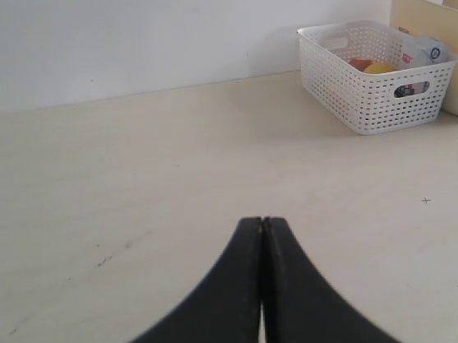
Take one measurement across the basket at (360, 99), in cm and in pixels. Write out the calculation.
Actual size ~ 21.9 cm
Edge pixels: (300, 53), (440, 104)
Size in the image = sqrt((440 - 300)**2 + (104 - 53)**2) = 149 px
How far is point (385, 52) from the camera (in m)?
0.663
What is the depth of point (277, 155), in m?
0.505
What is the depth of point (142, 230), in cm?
39.7
